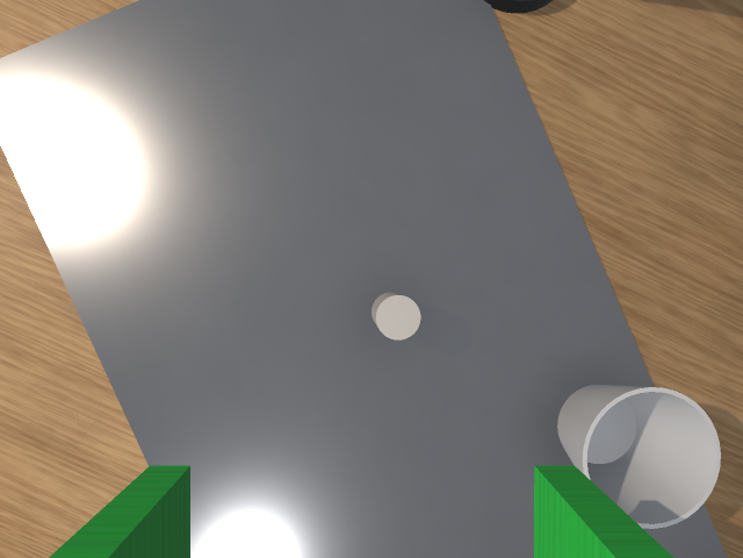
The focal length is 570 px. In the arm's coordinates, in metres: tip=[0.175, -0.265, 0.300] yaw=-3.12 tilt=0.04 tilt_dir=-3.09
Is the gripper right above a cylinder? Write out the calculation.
Cylinder: at (396, 315)
Spot straight below the gripper: (349, 344)
Gap right in the image ~ 0.031 m
Gap up in the image ~ 0.027 m
Image right, in the arm's axes = (cos(yaw), sin(yaw)) = (cos(-3.12), sin(-3.12)) = (-1.000, -0.022)
Image up, in the arm's axes = (-sin(yaw), cos(yaw)) = (0.022, -1.000)
Move = gap right * image right + gap up * image up = 0.031 * (-1.000, -0.022) + 0.027 * (0.022, -1.000) = (-0.030, -0.028) m
Goal = tip + move = (0.175, -0.265) + (-0.030, -0.028) = (0.145, -0.293) m
Distance to move = sqrt((-0.030)**2 + (-0.028)**2) = 0.041 m
Lined up (within 0.02 m)? 0.041 >= 0.02, so no
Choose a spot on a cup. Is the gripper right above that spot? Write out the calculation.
Cup: at (642, 449)
Spot straight below the gripper: (349, 344)
Gap right in the image ~ 0.221 m
Gap up in the image ~ -0.077 m
Image right, in the arm's axes = (cos(yaw), sin(yaw)) = (cos(-3.12), sin(-3.12)) = (-1.000, -0.022)
Image up, in the arm's axes = (-sin(yaw), cos(yaw)) = (0.022, -1.000)
Move = gap right * image right + gap up * image up = 0.221 * (-1.000, -0.022) + (-0.077) * (0.022, -1.000) = (-0.223, 0.072) m
Goal = tip + move = (0.175, -0.265) + (-0.223, 0.072) = (-0.048, -0.193) m
Distance to move = sqrt((-0.223)**2 + 0.072**2) = 0.234 m
Lined up (within 0.02 m)? 0.234 >= 0.02, so no
